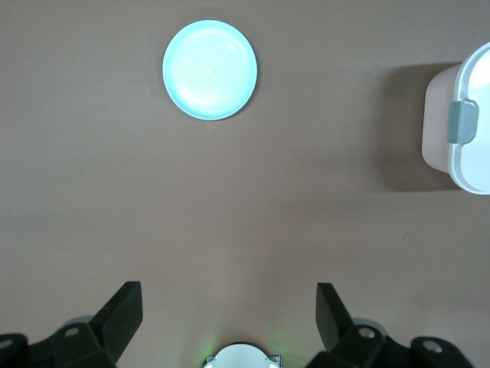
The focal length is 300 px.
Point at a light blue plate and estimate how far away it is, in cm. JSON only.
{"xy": [210, 63], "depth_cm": 58.7}
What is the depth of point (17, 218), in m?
0.671
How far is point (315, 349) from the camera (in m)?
0.725
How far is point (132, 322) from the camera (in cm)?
14.0
